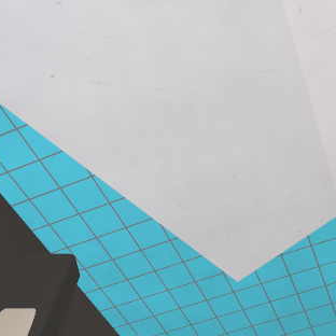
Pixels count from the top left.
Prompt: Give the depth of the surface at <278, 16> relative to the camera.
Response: The depth at the surface at <278, 16> is 34.3 cm.

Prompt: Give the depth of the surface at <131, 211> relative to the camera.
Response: The depth at the surface at <131, 211> is 45.1 cm.

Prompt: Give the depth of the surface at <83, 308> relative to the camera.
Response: The depth at the surface at <83, 308> is 163.1 cm.

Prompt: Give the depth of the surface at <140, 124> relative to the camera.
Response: The depth at the surface at <140, 124> is 39.8 cm.

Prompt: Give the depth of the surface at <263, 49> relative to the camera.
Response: The depth at the surface at <263, 49> is 35.7 cm.

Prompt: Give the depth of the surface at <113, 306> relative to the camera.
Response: The depth at the surface at <113, 306> is 52.8 cm.

